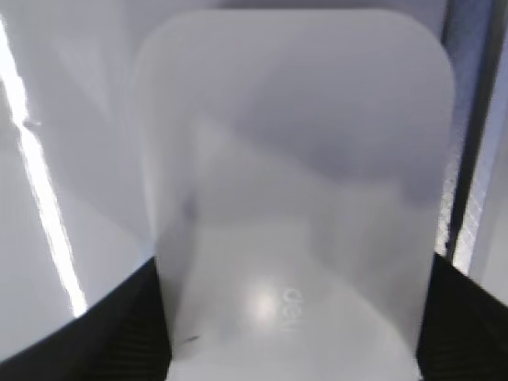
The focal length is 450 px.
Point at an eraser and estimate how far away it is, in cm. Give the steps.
Pixel: (295, 192)
Endpoints: (151, 215), (437, 215)
Apparent span = 437 - 151 = 286 px
Real span ~ 5.9 cm
Depth = focal length * real span / apparent span = 450 * 5.9 / 286 = 9.3 cm
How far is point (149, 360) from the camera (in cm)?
9.9
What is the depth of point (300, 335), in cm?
10.3
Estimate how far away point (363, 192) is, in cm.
9.1
